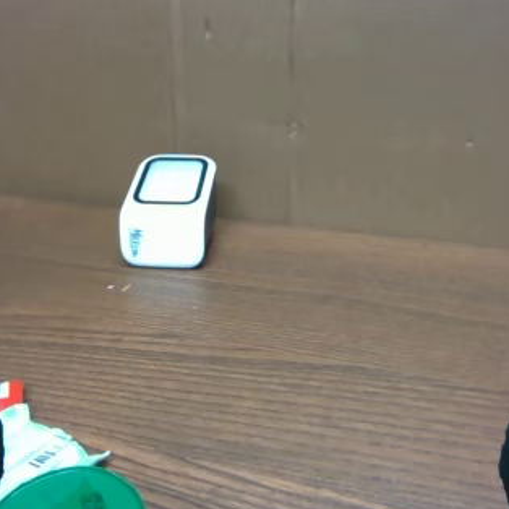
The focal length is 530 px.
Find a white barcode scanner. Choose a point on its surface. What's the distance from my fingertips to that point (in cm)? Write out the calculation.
Where the fingertips would meet: pixel (252, 440), depth ≈ 9.5 cm
White barcode scanner: pixel (171, 214), depth ≈ 53.5 cm
Ahead = object depth - fingertip depth = 53.5 - 9.5 = 44.0 cm
Right of the fingertips ≈ -8.3 cm
Down from the fingertips ≈ -6.8 cm
Total distance = √(ahead² + right² + down²) = √(44.0² + (-8.3)² + (-6.8)²) = 45.3 cm
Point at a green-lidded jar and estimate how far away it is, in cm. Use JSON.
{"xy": [72, 508], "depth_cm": 19.8}
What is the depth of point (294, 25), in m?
0.559
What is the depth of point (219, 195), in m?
0.675
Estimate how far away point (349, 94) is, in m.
0.570
